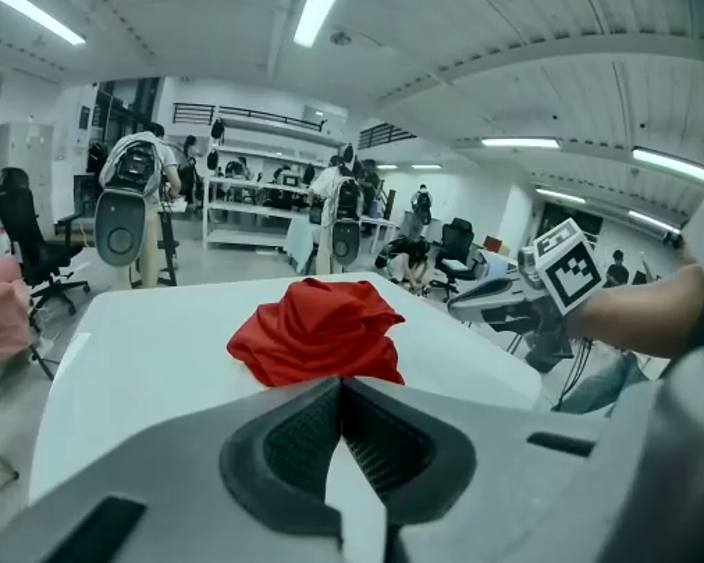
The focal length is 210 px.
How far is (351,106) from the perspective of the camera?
9.955ft

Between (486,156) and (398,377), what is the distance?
5.600 m

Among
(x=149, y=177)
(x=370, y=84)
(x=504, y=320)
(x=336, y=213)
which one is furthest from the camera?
(x=370, y=84)

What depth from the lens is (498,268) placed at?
91.6cm

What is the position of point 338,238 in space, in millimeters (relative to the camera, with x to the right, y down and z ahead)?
(-129, -430, 2056)

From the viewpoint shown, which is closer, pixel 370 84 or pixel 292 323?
pixel 292 323

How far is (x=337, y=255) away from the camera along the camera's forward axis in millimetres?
2120

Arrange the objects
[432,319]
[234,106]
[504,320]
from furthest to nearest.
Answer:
[234,106], [432,319], [504,320]

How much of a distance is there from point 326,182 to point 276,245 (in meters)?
1.395

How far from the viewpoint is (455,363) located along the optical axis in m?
0.378

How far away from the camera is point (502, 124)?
8.262ft

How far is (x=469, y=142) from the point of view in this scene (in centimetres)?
363.9

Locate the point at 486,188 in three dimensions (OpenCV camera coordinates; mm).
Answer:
(3385, -2297, 4550)

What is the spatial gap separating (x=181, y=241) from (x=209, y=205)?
0.841 meters

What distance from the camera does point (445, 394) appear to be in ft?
0.995

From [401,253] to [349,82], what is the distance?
2.869m

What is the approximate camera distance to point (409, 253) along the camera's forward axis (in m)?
2.950

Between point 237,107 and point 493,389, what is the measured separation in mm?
9673

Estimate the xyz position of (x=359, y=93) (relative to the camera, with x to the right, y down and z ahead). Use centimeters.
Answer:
(18.7, -328.4, 293.0)

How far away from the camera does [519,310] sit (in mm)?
218

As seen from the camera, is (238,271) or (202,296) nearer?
(202,296)

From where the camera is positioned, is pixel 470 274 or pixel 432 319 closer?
pixel 432 319

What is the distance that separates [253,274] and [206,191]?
4.407 feet
